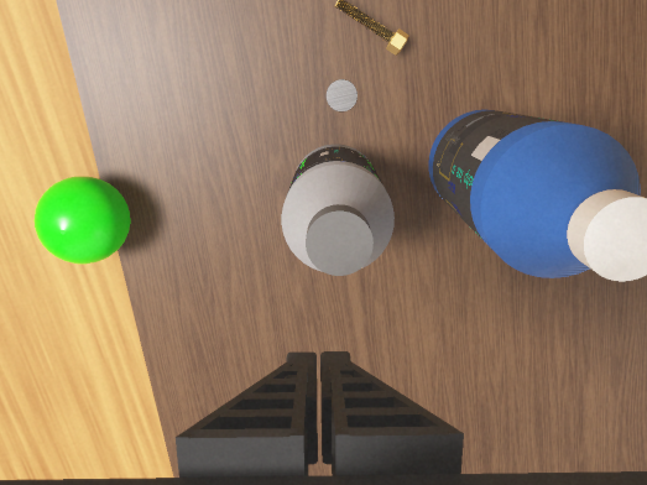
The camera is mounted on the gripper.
The distance between the lens and the spot at <238, 355> is 15.8 inches.
The range from the camera to the bottle at <335, 209> is 9.2 inches.
From where the picture was taken, the bolt at <391, 37> is about 12.9 inches away.
The straight-line distance between the ball at <82, 219> and the bottle at <335, 209> is 6.7 inches.
From the lens, the ball at <82, 219> is about 12.5 inches away.
